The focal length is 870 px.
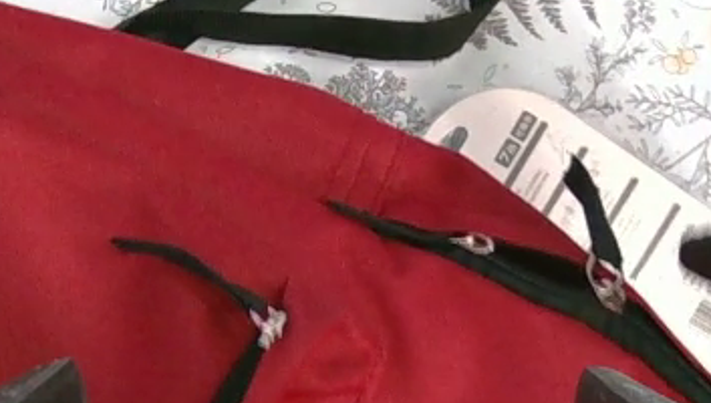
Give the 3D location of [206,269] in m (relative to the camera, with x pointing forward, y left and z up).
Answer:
(0.249, 0.043, -0.020)

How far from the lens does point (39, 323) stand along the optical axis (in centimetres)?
24.1

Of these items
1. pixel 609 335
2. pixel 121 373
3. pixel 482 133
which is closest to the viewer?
pixel 121 373

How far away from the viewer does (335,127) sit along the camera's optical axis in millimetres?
299

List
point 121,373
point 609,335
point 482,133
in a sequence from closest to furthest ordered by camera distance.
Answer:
1. point 121,373
2. point 609,335
3. point 482,133

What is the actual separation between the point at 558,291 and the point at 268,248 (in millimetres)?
92

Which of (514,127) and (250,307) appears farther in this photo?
(514,127)

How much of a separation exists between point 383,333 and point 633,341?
7.8 centimetres

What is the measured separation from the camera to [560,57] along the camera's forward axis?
0.40 meters

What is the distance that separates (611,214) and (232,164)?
0.18 metres

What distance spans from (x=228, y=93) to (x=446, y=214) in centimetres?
8.3

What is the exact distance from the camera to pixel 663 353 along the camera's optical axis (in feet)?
0.88

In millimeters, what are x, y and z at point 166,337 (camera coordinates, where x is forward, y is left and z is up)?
(248, 55, -40)

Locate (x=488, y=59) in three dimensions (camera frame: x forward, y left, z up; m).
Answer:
(0.395, -0.059, 0.062)

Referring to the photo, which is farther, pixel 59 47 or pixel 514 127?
pixel 514 127

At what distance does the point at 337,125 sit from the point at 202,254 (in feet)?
0.23

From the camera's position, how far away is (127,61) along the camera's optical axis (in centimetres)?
28.6

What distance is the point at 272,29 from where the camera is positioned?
36.6 cm

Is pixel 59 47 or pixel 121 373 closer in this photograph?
pixel 121 373

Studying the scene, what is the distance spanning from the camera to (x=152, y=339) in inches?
9.72

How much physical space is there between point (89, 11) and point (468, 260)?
0.626 ft

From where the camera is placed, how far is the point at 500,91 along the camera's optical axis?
37.0 cm

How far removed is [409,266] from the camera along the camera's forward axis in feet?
0.92
